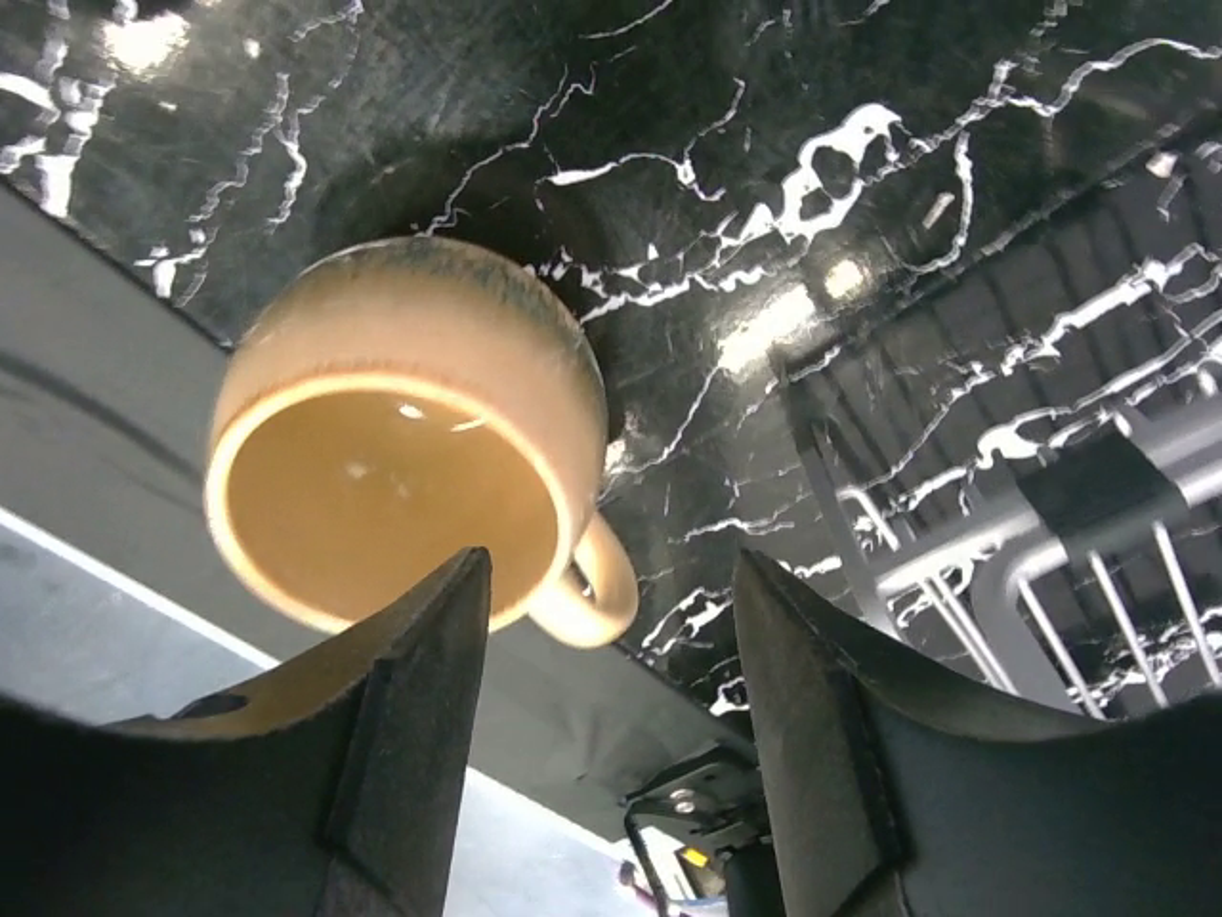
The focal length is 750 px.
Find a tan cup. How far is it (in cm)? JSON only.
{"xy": [409, 415], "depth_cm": 23.7}
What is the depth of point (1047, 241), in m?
0.23
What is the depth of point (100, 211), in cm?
21.9
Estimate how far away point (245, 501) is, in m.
0.18
